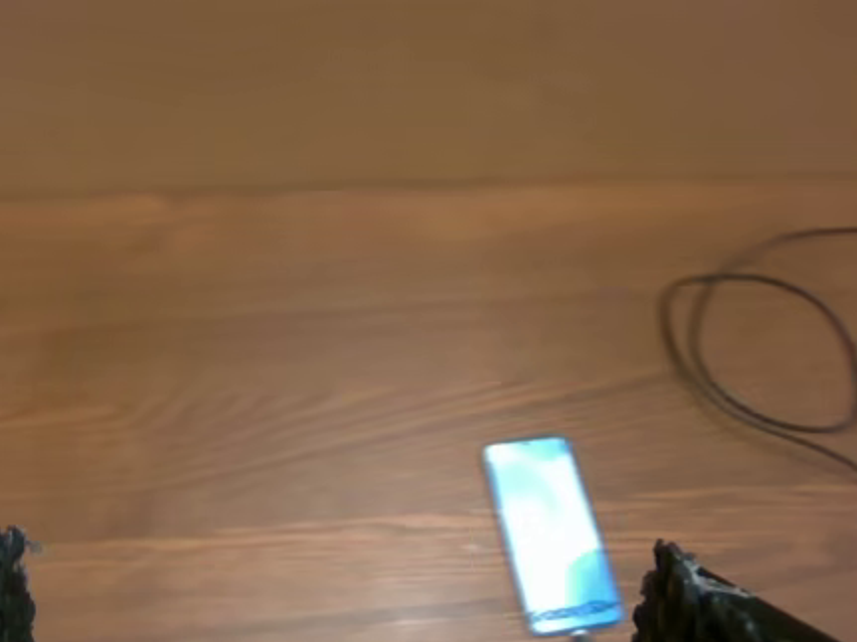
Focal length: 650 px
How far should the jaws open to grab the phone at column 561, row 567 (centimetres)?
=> Roughly 7.8cm.
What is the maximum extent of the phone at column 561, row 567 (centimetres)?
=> Roughly 15.6cm.
